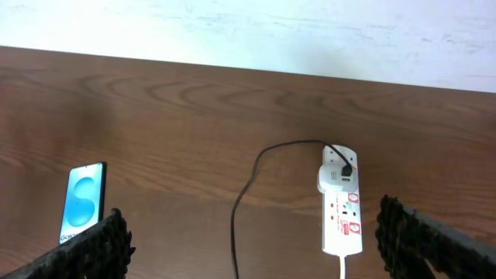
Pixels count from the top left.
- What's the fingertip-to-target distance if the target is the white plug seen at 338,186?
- approx. 0.390 metres
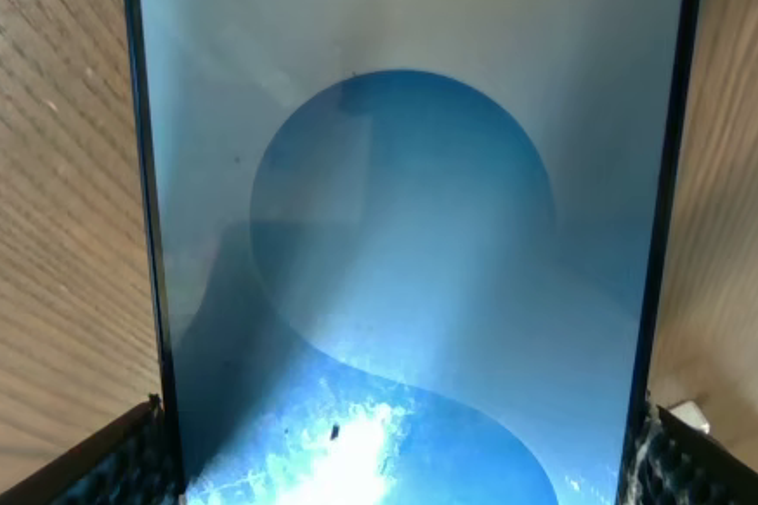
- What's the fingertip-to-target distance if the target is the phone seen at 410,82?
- approx. 0.058 metres
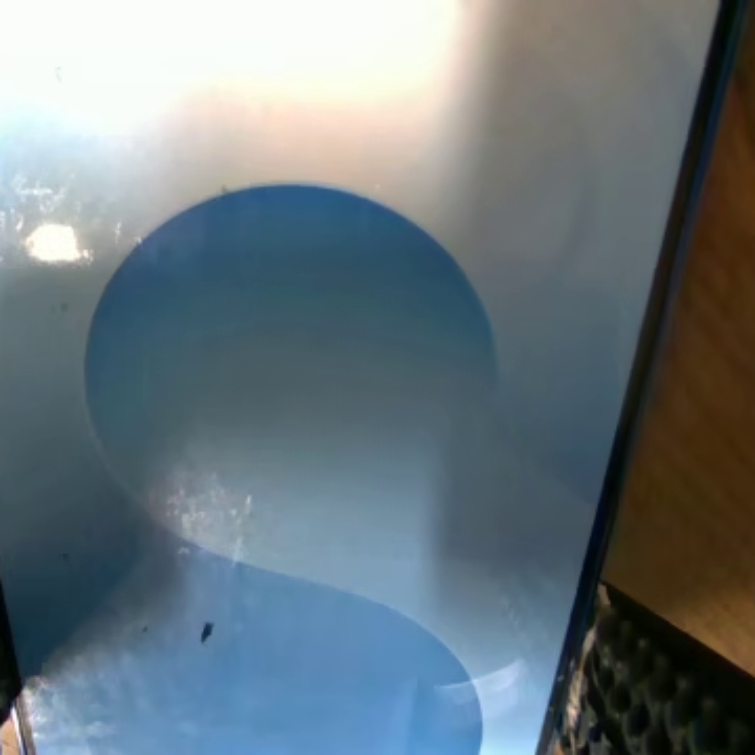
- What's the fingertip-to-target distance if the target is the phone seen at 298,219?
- approx. 0.056 metres
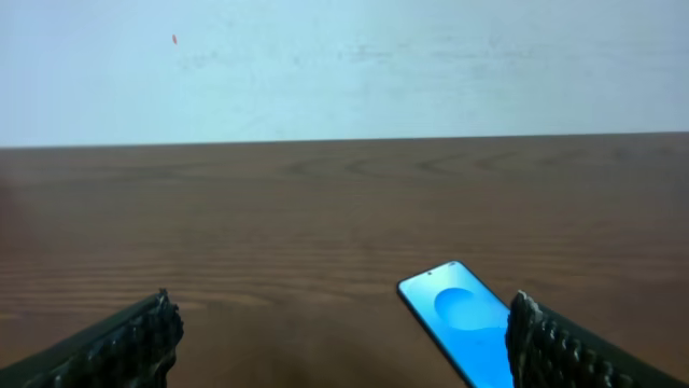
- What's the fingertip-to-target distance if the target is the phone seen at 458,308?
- approx. 0.241 metres
